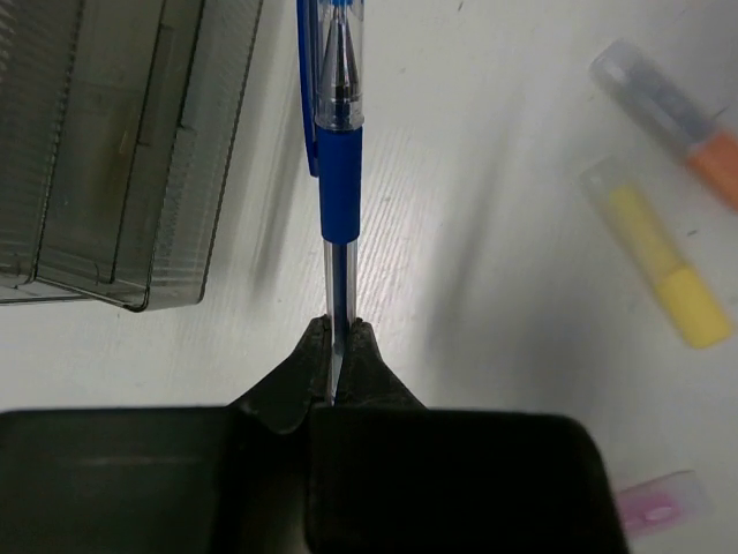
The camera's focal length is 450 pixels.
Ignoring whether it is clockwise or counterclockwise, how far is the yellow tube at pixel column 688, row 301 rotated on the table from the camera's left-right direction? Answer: 59 deg
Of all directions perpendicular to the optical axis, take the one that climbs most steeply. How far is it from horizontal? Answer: 11 deg
